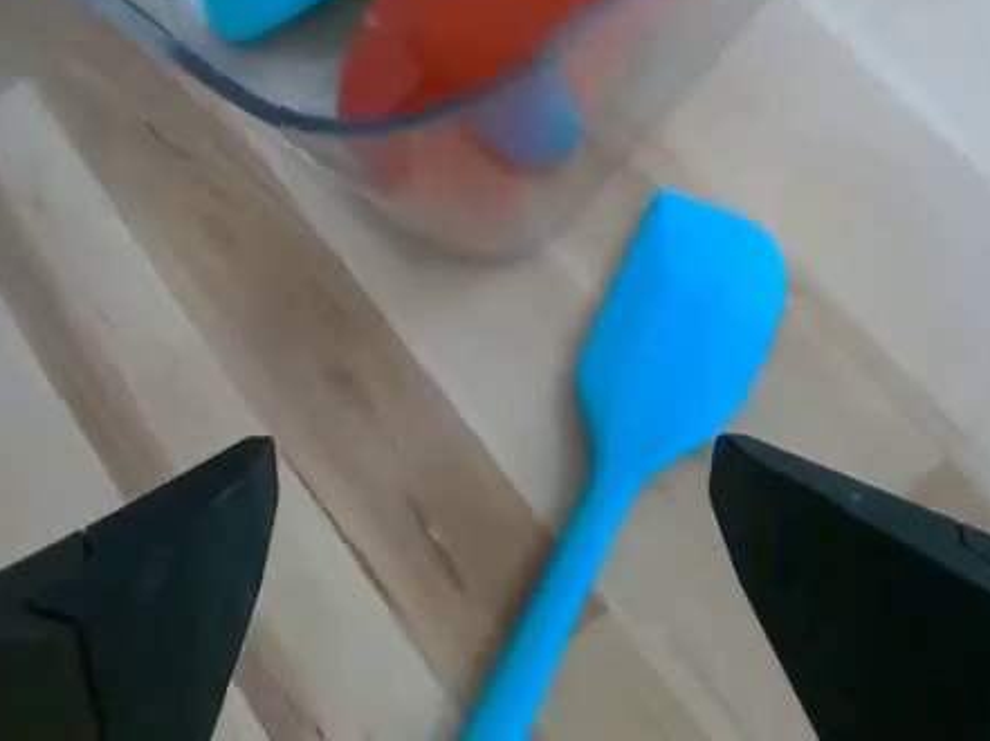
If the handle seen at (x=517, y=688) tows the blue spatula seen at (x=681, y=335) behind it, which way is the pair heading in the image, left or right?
left

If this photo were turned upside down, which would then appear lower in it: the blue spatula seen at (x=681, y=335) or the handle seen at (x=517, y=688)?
the blue spatula

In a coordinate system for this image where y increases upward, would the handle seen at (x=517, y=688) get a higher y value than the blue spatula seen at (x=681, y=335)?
no

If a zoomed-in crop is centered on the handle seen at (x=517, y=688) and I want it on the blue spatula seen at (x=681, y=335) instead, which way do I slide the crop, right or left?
right

